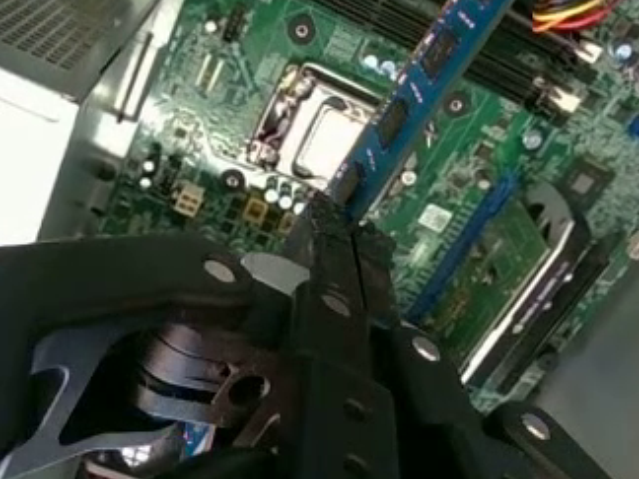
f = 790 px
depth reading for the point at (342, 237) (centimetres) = 15.6
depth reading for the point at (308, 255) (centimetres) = 14.7
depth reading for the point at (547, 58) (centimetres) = 33.6
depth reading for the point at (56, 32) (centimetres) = 23.9
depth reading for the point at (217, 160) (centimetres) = 36.1
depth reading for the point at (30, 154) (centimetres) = 20.8
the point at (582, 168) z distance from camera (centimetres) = 36.4
